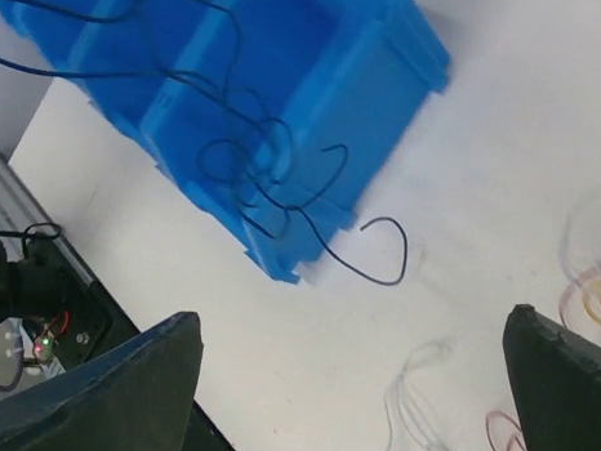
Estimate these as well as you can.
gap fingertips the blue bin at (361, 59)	261 mm.
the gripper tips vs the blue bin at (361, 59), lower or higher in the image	Lower.
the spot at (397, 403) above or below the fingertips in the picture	Below.
